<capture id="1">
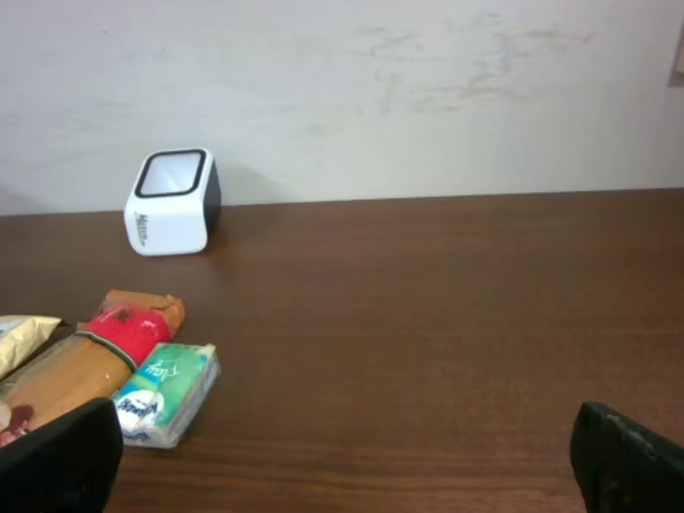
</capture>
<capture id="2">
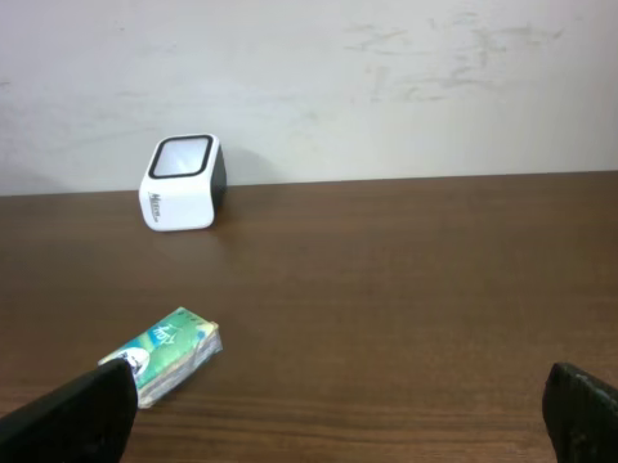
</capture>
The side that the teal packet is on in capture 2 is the left.
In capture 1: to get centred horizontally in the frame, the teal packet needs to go right.
